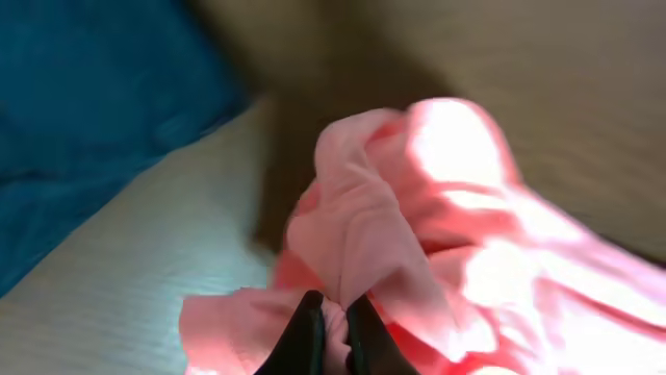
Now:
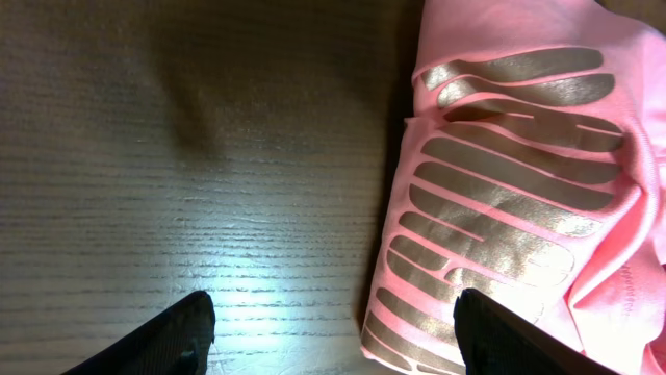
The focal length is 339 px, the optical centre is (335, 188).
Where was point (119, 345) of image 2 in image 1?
on the gripper
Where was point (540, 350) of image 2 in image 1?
on the gripper
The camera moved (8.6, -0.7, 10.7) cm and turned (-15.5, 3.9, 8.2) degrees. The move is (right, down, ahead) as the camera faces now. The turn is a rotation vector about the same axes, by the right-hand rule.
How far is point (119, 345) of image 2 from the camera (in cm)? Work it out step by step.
In image 1: it moves with the camera, so can't triangulate
Depth ≈ 6.3 cm
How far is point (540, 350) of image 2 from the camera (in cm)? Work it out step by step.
In image 1: it moves with the camera, so can't triangulate
Depth ≈ 6.0 cm
